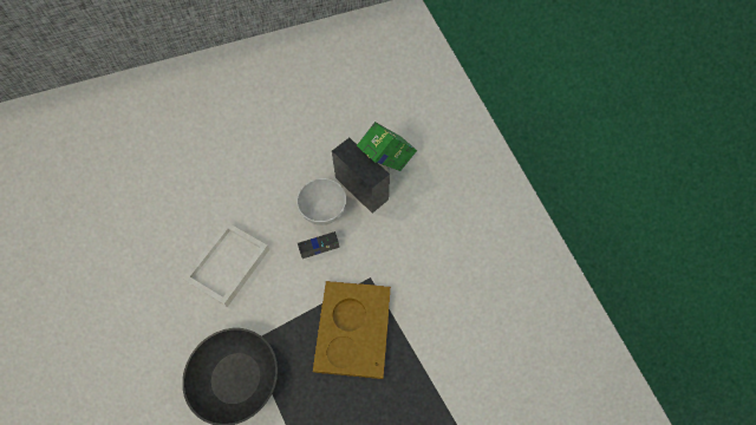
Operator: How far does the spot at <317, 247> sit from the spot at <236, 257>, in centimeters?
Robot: 13.3
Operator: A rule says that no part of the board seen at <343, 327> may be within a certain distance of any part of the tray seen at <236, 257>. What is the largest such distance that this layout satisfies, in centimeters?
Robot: 11.3
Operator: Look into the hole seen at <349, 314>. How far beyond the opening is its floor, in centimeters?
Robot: 1.3
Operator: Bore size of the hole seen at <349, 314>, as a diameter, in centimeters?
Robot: 5.1
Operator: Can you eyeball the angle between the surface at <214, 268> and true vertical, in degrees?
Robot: 90
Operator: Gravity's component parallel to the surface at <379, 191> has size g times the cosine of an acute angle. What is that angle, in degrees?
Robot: 0
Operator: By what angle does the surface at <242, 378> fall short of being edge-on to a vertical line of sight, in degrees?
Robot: 90
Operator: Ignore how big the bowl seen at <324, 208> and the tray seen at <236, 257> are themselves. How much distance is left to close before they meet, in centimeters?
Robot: 7.3
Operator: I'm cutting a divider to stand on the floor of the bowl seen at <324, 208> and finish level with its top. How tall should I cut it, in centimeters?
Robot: 4.0
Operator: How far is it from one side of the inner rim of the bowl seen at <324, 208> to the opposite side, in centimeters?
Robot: 7.7
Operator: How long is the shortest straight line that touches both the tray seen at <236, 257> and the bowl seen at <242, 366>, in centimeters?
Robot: 4.6
